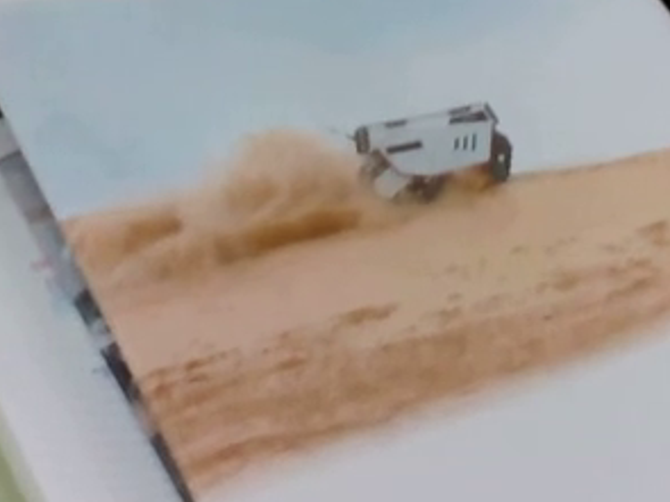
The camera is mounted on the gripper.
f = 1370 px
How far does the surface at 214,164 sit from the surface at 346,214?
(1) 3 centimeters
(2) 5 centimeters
(1) 3 centimeters
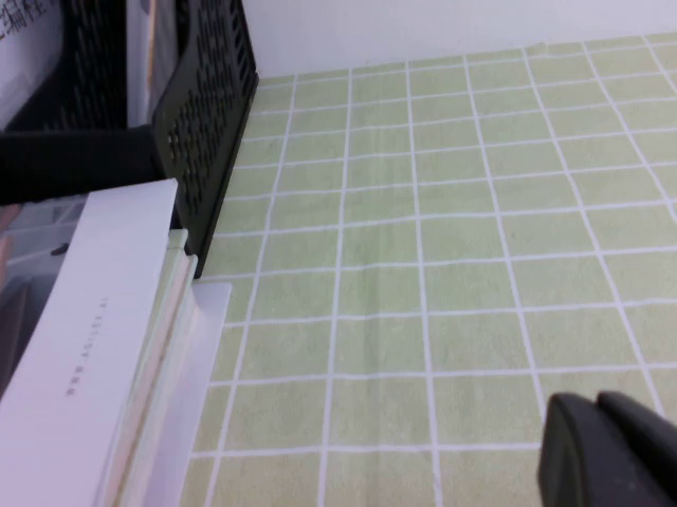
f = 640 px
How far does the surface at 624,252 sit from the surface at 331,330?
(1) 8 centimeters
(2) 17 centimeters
(2) 17 centimeters
